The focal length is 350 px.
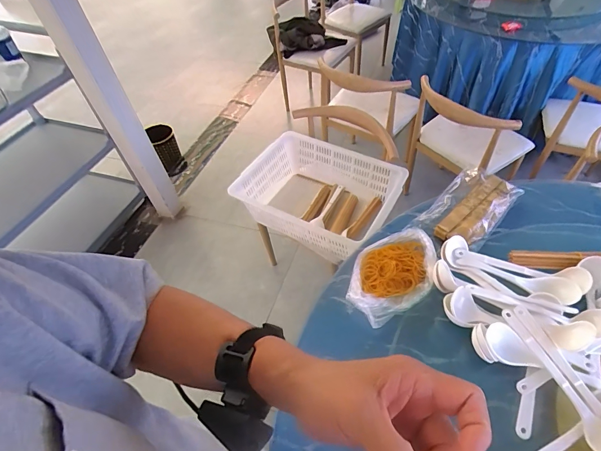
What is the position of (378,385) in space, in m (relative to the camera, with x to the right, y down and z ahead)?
(0.059, 0.119, 0.252)

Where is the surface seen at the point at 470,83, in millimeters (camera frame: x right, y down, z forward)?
(900, -754, 1744)

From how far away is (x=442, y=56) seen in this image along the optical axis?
175.9cm

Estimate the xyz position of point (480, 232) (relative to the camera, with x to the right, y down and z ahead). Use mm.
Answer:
(472, 18, 858)

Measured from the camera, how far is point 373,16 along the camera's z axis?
7.472 feet

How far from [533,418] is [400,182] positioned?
2.609 ft

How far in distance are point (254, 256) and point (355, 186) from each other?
673mm

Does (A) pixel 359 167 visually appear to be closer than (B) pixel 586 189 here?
No

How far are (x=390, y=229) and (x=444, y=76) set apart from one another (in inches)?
51.60

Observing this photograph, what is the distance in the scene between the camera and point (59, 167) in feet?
5.81

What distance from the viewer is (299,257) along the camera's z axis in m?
1.70

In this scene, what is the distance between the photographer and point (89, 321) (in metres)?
0.34

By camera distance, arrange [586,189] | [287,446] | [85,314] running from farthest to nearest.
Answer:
[586,189]
[287,446]
[85,314]

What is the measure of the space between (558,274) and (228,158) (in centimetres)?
178.0

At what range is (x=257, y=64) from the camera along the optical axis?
244.4 centimetres

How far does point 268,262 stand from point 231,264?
19.3 centimetres

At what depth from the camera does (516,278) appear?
0.73 meters

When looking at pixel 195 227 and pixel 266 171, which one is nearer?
pixel 266 171

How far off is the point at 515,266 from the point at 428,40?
1511 millimetres

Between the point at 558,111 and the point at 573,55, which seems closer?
the point at 573,55

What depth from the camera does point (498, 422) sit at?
2.006ft

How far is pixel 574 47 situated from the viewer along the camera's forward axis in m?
1.49

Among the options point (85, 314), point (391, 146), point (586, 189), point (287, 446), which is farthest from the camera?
point (391, 146)
